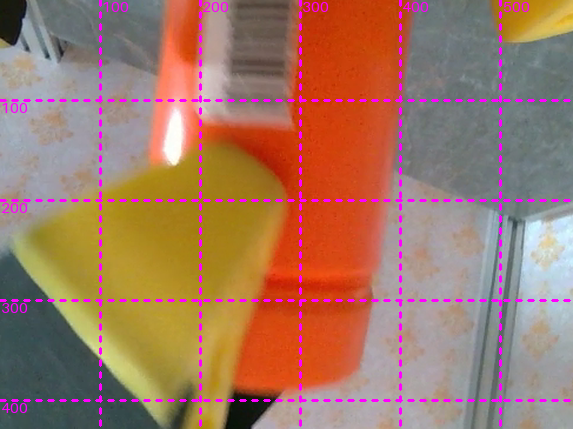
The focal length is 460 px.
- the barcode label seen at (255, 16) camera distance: 8 cm
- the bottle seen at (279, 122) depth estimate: 8 cm
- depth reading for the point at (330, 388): 63 cm
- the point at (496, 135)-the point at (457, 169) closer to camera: the point at (496, 135)
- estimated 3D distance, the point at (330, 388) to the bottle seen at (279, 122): 61 cm
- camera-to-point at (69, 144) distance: 61 cm
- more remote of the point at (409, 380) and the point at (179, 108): the point at (409, 380)
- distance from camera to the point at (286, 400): 61 cm
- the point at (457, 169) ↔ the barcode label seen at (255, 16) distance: 58 cm
